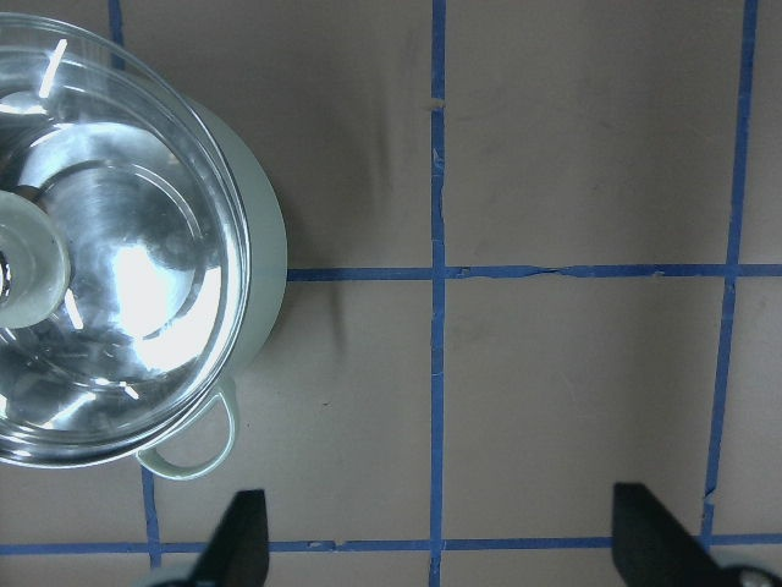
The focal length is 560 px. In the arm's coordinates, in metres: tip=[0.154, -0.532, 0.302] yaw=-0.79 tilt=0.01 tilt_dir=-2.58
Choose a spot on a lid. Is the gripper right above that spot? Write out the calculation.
Lid: at (104, 147)
Where the gripper would land: (410, 327)
Offset right in the image ≈ -0.205 m
Offset up in the image ≈ 0.138 m
Image right, in the arm's axes = (cos(yaw), sin(yaw)) = (cos(-0.79), sin(-0.79)) = (0.704, -0.710)
Image up, in the arm's axes = (-sin(yaw), cos(yaw)) = (0.710, 0.704)
Move = offset right · image right + offset up · image up = -0.205 · (0.704, -0.710) + 0.138 · (0.710, 0.704) = (-0.046, 0.243) m
Target = tip + move = (0.154, -0.532) + (-0.046, 0.243) = (0.108, -0.289) m
Length of the move = √((-0.046)² + 0.243²) = 0.247 m
Lined up (within 0.02 m)? 0.247 ≥ 0.02, so no
